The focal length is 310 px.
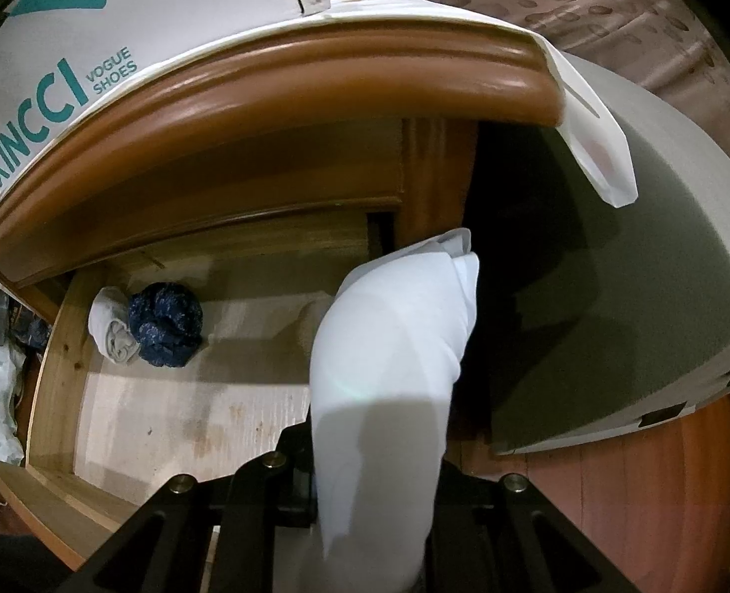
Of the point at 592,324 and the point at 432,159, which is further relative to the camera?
the point at 592,324

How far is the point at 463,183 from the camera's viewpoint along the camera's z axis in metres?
0.122

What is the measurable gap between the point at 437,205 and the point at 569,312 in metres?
0.137

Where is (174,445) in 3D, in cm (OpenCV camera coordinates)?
(-16.6, 12.9, 20.7)

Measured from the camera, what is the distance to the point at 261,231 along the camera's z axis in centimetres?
29.8

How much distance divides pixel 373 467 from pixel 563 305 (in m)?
0.201

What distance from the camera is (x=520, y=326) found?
269 mm

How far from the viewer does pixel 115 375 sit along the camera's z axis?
9.65 inches

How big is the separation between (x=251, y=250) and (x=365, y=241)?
0.399ft

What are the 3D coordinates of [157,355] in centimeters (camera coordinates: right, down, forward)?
(-19.1, 5.2, 23.2)

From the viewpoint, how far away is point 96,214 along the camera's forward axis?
0.113 metres

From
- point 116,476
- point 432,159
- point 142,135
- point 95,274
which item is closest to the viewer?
point 142,135

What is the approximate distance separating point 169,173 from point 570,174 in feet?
0.774

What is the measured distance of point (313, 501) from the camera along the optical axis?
6.4cm

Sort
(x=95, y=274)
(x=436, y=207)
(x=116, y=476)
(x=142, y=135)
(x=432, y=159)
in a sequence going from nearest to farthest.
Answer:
(x=142, y=135)
(x=432, y=159)
(x=436, y=207)
(x=116, y=476)
(x=95, y=274)

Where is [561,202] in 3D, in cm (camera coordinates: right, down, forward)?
(14.5, -7.1, 18.4)

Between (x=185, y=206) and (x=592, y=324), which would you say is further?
(x=592, y=324)

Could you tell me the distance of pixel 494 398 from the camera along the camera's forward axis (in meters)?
0.329

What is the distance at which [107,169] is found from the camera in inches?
2.73

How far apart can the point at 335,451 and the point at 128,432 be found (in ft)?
0.926

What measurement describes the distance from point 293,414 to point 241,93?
216 millimetres

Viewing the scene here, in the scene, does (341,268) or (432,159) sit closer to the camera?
(432,159)

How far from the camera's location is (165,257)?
309mm
